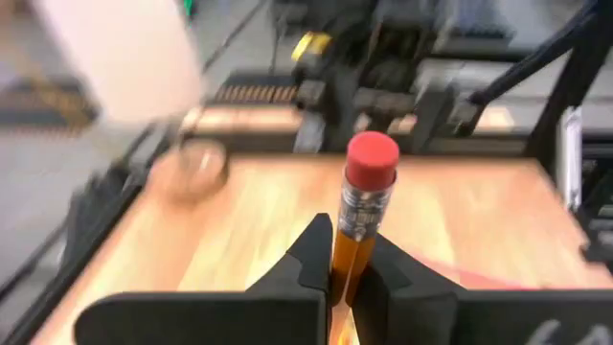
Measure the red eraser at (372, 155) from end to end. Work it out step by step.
True span ≈ 1.1 cm
Endpoints: (369, 191), (375, 132)
Apparent span = √((375 - 369)² + (191 - 132)²) = 59 px
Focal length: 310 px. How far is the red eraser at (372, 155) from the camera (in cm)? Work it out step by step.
Distance from the camera = focal length · true span / apparent span = 310 · 1.1 / 59 = 5.8 cm
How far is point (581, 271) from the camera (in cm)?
39.5
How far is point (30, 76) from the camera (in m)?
3.421
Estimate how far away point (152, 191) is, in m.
0.577
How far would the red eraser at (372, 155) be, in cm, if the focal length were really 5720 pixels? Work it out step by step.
Distance from the camera = focal length · true span / apparent span = 5720 · 1.1 / 59 = 106.6 cm
